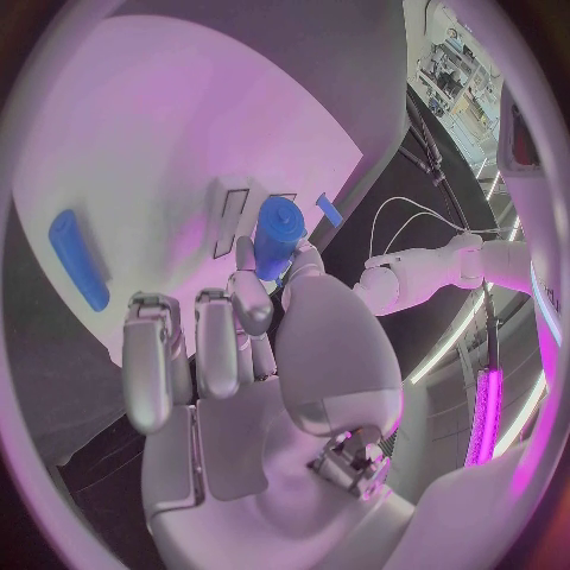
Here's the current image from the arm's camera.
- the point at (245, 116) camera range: 7 centimeters
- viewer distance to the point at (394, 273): 29 centimeters
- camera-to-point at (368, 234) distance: 62 centimeters
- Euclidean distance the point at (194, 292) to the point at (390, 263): 36 centimeters
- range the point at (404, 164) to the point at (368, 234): 29 centimeters
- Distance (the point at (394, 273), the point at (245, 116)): 34 centimeters
